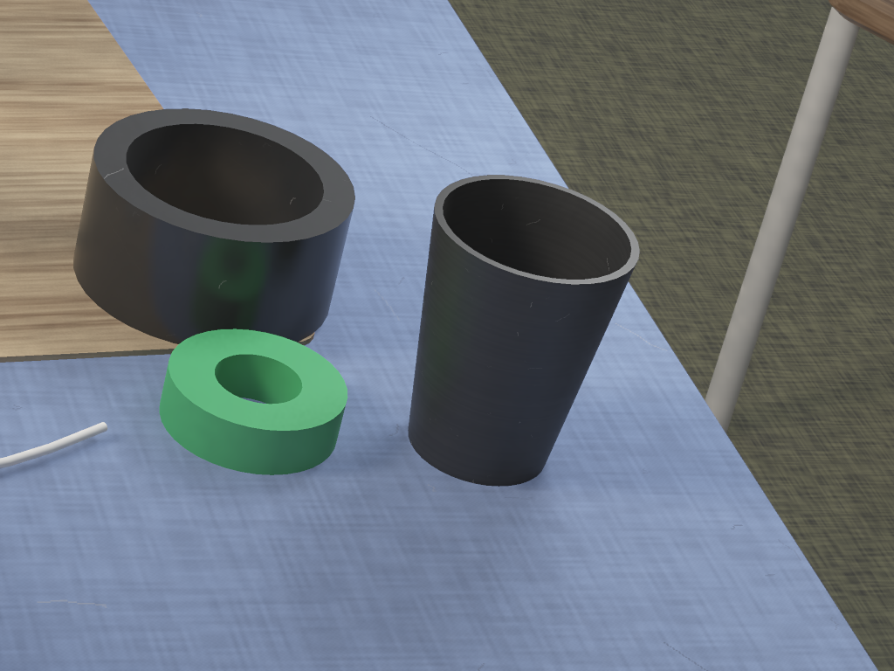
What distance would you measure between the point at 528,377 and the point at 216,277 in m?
0.127

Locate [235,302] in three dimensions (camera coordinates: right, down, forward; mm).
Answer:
(-78, -12, 1074)

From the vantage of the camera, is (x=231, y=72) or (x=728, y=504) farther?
(x=231, y=72)

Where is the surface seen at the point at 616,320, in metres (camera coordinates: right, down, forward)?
(0.069, -0.006, 1.178)

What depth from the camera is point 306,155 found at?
3.704 feet

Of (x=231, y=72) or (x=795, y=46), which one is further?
(x=795, y=46)

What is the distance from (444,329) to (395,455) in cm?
5.8

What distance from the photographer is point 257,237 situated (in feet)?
3.495

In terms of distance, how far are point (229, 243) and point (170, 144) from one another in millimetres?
85

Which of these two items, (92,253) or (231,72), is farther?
(231,72)

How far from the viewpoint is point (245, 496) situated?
1012 millimetres

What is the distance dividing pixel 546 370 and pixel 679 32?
2.453 metres

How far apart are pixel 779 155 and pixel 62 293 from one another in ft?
7.162

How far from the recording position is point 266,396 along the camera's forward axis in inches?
41.90

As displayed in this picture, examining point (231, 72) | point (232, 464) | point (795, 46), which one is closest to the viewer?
point (232, 464)

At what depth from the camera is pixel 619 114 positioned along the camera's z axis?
320.5 centimetres

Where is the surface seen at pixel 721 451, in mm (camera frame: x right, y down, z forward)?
(105, 44, 1110)

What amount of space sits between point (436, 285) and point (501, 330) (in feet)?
0.099

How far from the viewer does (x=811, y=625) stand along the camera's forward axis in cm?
102.3

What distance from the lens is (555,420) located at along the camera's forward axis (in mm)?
1046

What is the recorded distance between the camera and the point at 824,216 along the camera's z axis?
310.6 cm

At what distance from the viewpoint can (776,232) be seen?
2.550m

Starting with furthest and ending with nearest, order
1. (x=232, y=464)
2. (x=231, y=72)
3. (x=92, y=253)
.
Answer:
(x=231, y=72) > (x=92, y=253) > (x=232, y=464)
